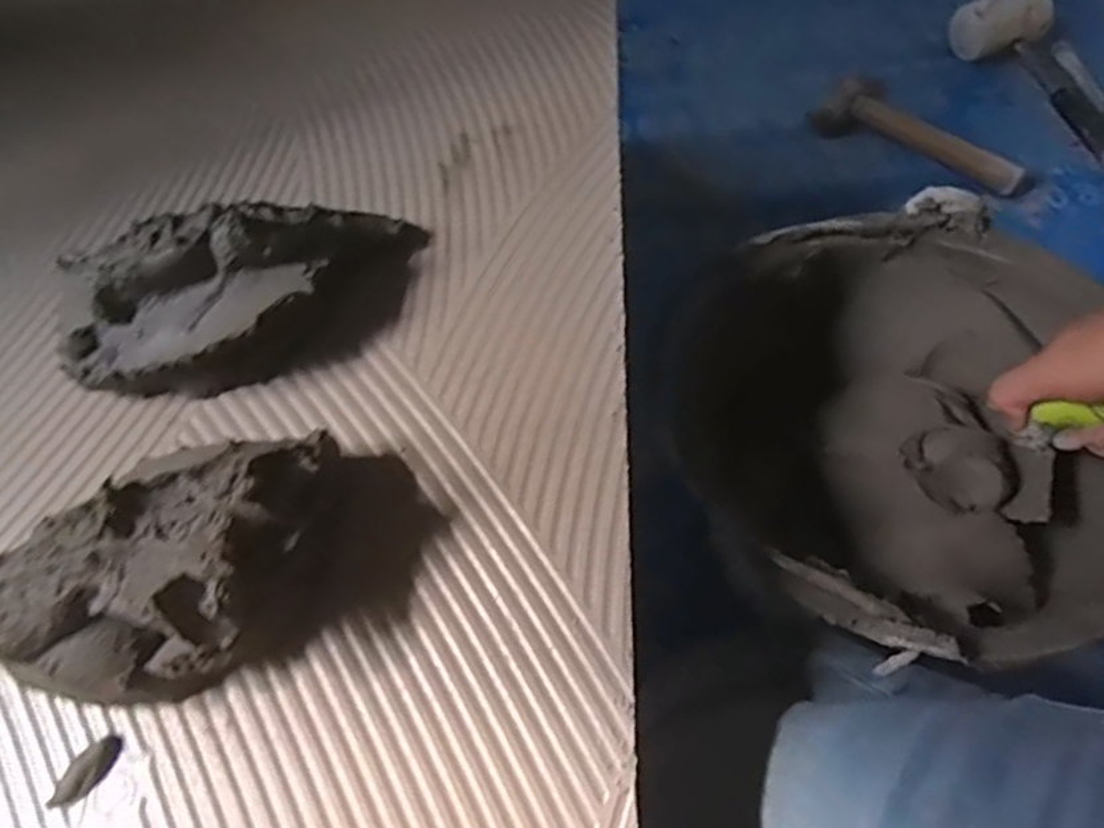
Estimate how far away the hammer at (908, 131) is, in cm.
92.2
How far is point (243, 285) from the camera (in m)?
0.367
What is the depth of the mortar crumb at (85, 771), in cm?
32.9
